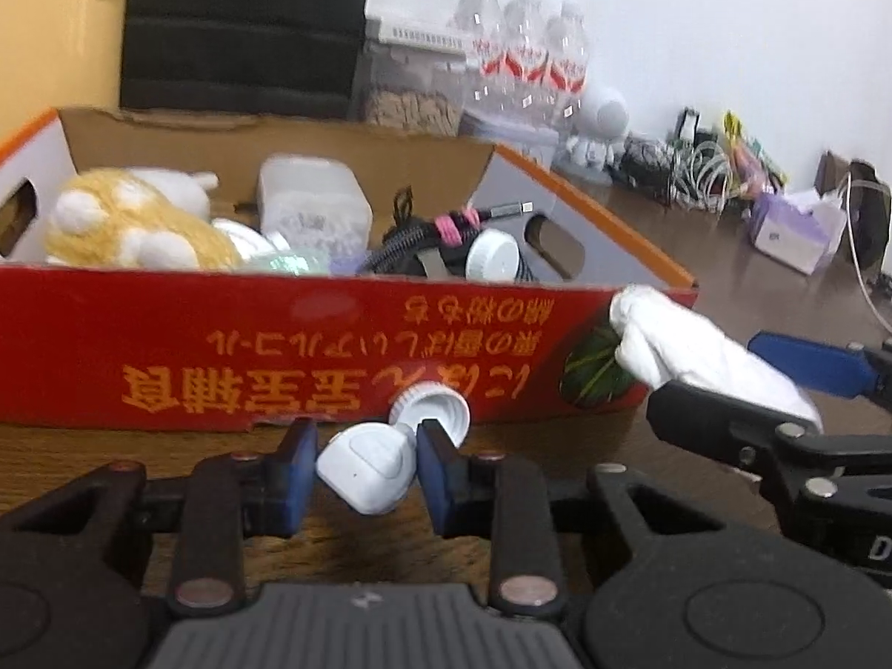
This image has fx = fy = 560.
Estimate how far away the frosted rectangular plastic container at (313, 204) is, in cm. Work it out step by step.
Real span ≈ 7.0 cm
Opposite edges: (257, 191), (372, 220)
Span in pixels = sqrt((372 - 257)^2 + (220 - 191)^2) = 119 px
Depth = focal length * real span / span in pixels = 560 * 7.0 / 119 = 32.9 cm
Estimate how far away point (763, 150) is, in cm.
82.2
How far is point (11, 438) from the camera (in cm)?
16.9
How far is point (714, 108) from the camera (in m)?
0.762
